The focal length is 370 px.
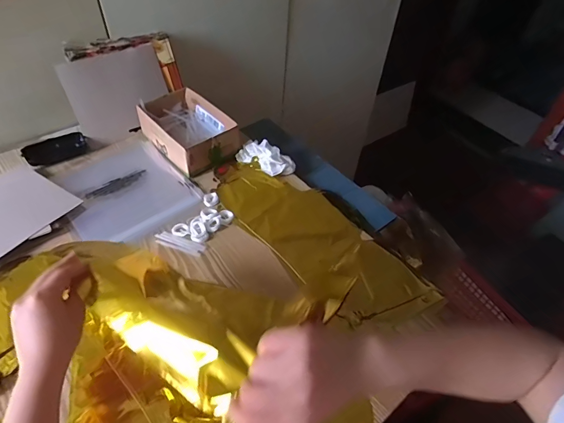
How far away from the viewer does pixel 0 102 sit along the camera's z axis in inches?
28.68

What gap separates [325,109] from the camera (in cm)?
156.4

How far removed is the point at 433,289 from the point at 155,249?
45.2 centimetres

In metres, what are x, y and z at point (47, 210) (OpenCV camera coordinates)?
(-0.399, -0.001, 0.633)

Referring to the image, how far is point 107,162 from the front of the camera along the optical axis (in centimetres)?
73.5

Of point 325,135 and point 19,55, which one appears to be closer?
point 19,55

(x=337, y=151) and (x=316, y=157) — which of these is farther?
(x=337, y=151)

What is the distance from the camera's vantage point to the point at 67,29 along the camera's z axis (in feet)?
2.354

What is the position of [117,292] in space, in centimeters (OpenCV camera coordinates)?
(-17.8, 8.7, 40.2)

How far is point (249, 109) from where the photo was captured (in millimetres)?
1085

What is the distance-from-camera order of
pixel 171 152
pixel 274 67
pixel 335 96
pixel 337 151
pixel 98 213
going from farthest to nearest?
1. pixel 337 151
2. pixel 335 96
3. pixel 274 67
4. pixel 171 152
5. pixel 98 213

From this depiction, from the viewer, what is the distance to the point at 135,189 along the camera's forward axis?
69.4 cm

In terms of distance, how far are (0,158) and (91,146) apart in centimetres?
16.6

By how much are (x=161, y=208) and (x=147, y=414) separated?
33.9 centimetres

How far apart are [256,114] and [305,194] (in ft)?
1.598

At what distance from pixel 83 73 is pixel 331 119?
1063mm

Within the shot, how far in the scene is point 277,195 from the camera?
0.705 m

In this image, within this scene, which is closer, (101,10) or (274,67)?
(101,10)

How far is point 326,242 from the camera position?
0.625 meters

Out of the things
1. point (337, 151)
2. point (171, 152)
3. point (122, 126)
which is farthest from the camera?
point (337, 151)

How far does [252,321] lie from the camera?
526 mm

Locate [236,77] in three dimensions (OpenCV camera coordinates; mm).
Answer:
(-126, -367, 1017)

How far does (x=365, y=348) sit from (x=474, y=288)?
2.808 ft
